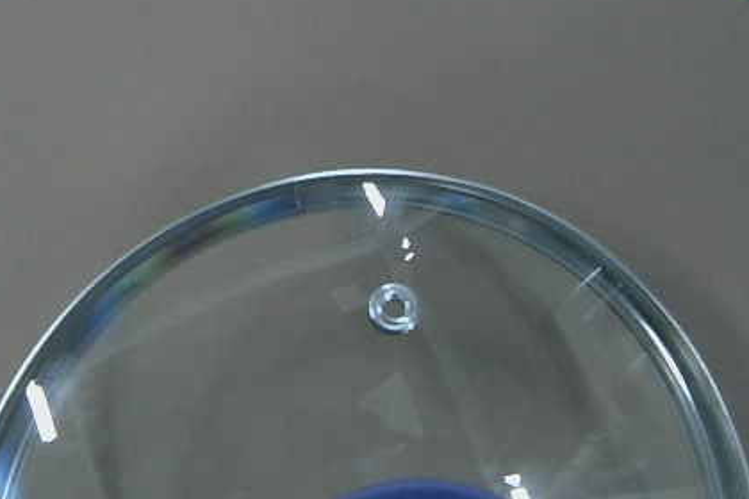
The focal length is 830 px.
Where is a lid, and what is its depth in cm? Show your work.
Location: (380, 371)
Edge pixels: (20, 371), (705, 371)
Apparent size = 705 - 20 = 685 px
Actual size ≈ 16.6 cm
Depth = focal length * actual size / apparent size = 830 * 16.6 / 685 = 20.1 cm
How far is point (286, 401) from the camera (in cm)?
21.6
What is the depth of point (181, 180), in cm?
22.5
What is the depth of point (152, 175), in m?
0.225
